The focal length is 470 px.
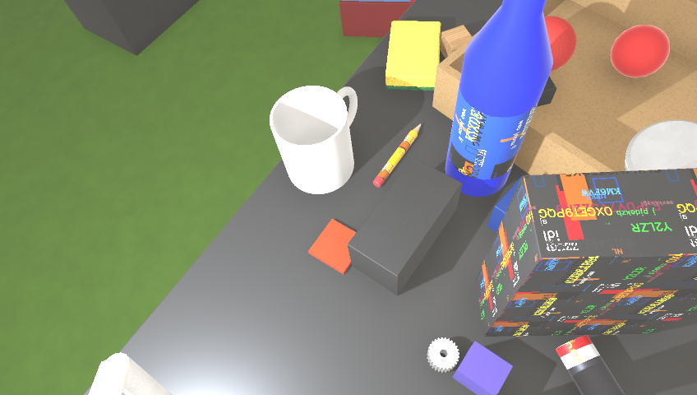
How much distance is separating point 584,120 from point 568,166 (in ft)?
0.413

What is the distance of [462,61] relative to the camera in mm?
584

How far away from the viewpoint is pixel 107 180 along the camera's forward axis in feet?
5.078

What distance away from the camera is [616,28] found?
666 mm

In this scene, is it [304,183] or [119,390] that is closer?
[119,390]

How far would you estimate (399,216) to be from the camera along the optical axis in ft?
1.594

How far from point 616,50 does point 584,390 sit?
42.0cm

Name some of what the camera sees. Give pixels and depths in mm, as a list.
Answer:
- mug (312, 126): 594 mm
- block (482, 371): 423 mm
- tile (334, 246): 537 mm
- box (593, 255): 291 mm

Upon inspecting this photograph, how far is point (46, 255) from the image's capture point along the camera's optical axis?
1.430 meters

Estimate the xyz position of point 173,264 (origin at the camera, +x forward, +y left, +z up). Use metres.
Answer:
(1.379, 0.518, -0.198)

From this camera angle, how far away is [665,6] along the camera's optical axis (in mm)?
608

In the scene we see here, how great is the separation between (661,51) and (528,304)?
1.324 ft

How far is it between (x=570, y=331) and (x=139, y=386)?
40.2cm

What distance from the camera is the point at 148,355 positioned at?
501 millimetres

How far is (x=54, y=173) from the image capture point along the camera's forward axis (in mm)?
1582

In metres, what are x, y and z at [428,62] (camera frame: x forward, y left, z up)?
(0.634, -0.109, 0.184)

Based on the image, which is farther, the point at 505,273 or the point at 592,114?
the point at 592,114

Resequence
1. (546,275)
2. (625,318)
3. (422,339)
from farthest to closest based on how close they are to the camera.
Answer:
(422,339)
(625,318)
(546,275)
